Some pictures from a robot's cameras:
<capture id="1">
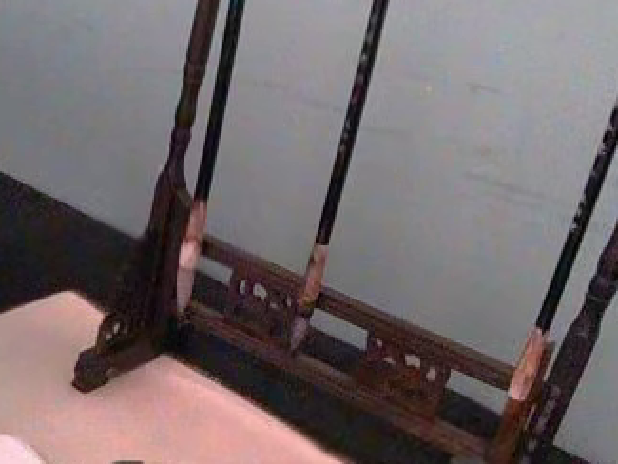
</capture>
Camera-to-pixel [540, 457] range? 14.4 inches
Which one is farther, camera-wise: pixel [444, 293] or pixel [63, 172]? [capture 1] Pixel [63, 172]
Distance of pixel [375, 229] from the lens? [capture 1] 23.0 inches
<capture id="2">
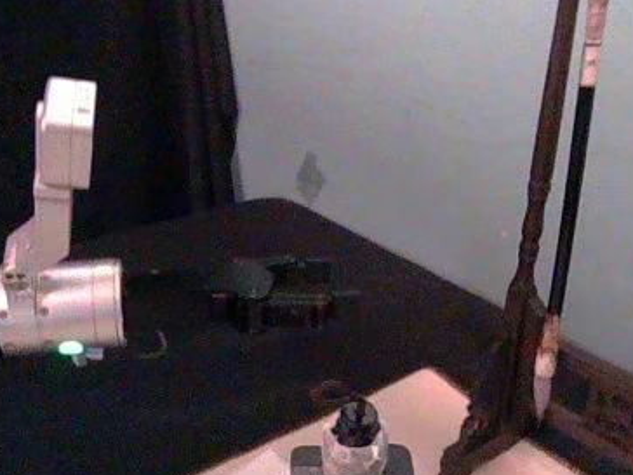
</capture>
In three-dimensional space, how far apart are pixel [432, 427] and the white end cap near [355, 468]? 15.7 inches
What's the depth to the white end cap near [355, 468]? 5.6 inches
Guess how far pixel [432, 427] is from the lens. 20.5 inches
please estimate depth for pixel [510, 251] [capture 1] 20.9 inches
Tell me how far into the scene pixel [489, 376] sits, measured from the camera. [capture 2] 18.0 inches
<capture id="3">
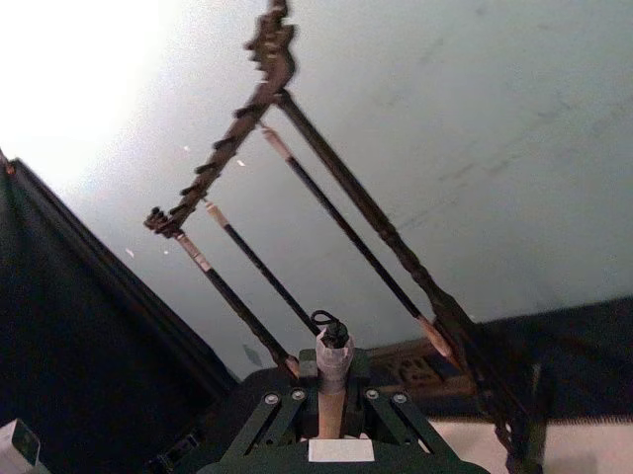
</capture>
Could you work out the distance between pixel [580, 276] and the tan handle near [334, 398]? 13.4 inches
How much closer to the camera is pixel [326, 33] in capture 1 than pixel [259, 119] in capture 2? 16.8 inches
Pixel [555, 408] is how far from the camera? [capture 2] 17.3 inches
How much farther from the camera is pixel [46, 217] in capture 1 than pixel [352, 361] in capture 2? 4.5 inches
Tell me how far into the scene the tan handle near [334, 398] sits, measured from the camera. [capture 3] 6.1 inches
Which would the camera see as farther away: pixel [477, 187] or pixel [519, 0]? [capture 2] Pixel [477, 187]
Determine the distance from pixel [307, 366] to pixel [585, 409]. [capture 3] 10.6 inches
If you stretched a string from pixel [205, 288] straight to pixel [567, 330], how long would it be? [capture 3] 28.8 inches
